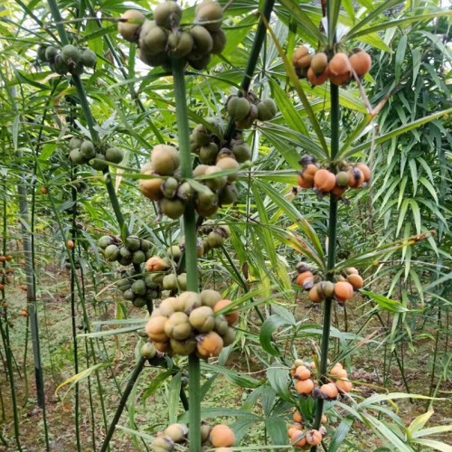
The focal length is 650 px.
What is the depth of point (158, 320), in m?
0.402
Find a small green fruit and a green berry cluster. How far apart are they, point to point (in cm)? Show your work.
Small green fruit: pixel (164, 159), depth ≈ 39.8 cm
Green berry cluster: pixel (183, 189), depth ≈ 39.3 cm
Offset in the image plane ≈ 2.2 cm
Depth offset = 39.8 - 39.3 = 0.5 cm
Distance = √(offset in the image plane² + depth offset²) = √(2.2² + 0.5²) = 2.3 cm
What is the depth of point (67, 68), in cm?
60.0
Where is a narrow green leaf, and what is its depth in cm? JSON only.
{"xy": [386, 302], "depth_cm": 56.4}
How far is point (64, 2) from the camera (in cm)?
69.4
